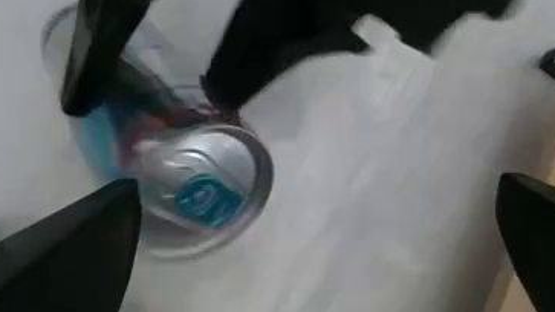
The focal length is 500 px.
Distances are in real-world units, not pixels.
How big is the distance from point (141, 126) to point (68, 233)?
91mm

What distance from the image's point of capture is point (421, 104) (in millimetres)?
319

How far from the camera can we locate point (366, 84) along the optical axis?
31.2 cm

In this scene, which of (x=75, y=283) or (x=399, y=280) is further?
(x=399, y=280)

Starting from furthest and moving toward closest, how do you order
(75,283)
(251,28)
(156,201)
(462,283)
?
(462,283) > (251,28) > (156,201) > (75,283)

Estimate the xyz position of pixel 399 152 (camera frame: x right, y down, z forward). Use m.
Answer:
(0.076, -0.003, 0.310)

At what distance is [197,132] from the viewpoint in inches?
6.43

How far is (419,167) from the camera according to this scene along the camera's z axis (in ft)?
1.02

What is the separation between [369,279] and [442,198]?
0.230 ft

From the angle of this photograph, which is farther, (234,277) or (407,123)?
(407,123)

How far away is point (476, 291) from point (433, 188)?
6.6 centimetres

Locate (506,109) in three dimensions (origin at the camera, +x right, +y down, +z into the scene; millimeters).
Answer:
(155, -32, 335)

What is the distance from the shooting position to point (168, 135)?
0.535ft

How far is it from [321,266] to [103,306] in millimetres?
205

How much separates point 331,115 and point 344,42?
118mm

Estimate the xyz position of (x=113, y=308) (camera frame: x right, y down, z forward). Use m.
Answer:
(-0.031, 0.029, 0.095)

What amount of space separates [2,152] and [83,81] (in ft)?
0.38

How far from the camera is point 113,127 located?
172mm

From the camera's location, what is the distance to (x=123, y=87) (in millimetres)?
175

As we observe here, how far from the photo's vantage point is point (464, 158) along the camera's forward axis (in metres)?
0.32

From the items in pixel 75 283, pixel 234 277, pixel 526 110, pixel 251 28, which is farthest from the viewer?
pixel 526 110

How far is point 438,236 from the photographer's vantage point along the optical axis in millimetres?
306

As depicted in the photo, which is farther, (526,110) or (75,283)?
(526,110)
